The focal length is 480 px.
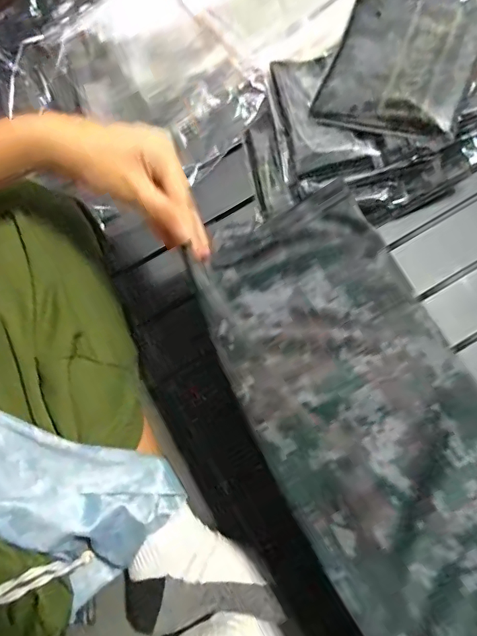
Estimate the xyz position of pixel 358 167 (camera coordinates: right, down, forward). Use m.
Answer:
(0.113, -0.141, 0.458)

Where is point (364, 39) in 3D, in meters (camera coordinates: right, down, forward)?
(0.117, -0.259, 0.454)

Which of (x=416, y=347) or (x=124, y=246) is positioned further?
(x=124, y=246)

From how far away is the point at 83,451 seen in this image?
1.337ft

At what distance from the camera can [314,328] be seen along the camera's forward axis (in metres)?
0.392

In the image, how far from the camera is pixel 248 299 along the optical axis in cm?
38.5

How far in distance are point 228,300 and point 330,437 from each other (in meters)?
0.133

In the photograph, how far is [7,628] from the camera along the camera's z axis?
1.149ft

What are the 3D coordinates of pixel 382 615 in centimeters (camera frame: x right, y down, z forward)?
(10.0, 20.8, 33.4)

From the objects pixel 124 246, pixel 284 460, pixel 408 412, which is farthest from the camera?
pixel 124 246

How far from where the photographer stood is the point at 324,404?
376 mm

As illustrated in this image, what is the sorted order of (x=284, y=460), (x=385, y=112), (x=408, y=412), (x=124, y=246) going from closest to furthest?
(x=284, y=460)
(x=408, y=412)
(x=385, y=112)
(x=124, y=246)

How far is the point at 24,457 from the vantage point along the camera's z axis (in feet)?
1.330

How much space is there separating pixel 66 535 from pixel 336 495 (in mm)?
238

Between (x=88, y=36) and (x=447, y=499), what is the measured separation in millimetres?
579

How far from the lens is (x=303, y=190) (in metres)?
0.469

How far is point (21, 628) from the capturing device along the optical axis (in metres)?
0.358

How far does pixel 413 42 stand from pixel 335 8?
123 millimetres

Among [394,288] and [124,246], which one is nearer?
[394,288]

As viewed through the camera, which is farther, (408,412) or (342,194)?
(342,194)

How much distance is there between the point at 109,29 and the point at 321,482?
521 millimetres

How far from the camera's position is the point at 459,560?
0.365 metres

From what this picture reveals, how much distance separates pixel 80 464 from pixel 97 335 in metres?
0.121
